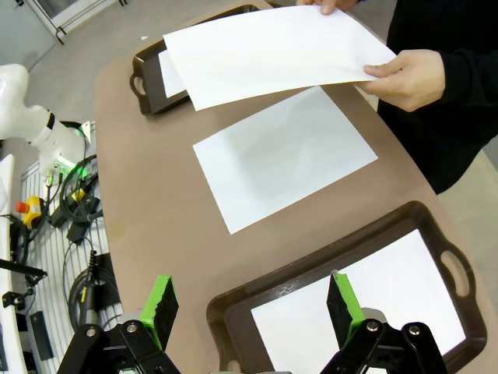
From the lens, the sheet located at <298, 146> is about 51.0 centimetres away.
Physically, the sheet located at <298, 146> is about 29.6 centimetres in length.
